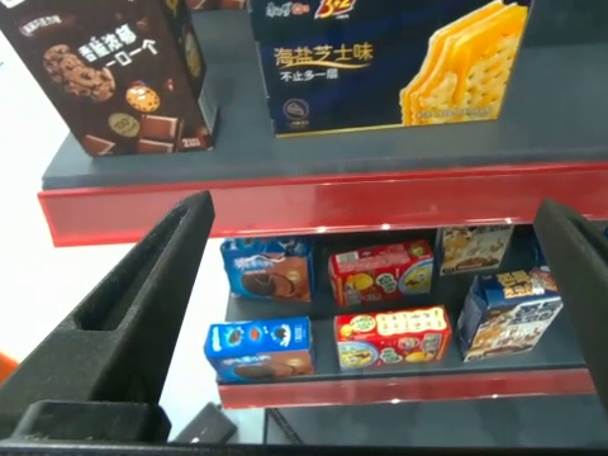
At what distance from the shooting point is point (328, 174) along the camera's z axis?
26.4 centimetres

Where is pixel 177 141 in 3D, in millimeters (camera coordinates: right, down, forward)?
(-83, -58, 283)

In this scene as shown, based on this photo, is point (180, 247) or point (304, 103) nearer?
point (180, 247)

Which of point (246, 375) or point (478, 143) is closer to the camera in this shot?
point (478, 143)

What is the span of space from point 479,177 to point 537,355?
1.288 ft

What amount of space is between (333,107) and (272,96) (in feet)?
0.124

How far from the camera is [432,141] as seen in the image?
26.0 cm

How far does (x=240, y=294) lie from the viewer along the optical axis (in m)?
0.641

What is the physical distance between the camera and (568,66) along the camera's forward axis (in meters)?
0.301

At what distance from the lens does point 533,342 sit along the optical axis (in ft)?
1.686

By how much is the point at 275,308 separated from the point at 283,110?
1.370ft

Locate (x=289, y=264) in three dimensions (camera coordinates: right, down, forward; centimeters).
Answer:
(-2.0, 5.1, 59.2)

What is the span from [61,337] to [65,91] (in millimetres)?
217

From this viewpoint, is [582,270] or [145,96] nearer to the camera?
[582,270]

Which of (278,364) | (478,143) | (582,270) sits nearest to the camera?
(582,270)

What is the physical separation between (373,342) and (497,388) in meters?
0.191

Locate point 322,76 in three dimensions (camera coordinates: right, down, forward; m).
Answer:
(0.011, -0.088, 0.241)

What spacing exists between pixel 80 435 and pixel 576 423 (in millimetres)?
882

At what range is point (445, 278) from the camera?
61.9cm

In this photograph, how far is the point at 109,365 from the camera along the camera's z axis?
0.245 ft

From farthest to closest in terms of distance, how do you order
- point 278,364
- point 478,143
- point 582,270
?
point 278,364, point 478,143, point 582,270

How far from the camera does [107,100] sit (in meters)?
0.256

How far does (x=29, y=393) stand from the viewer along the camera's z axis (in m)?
0.070
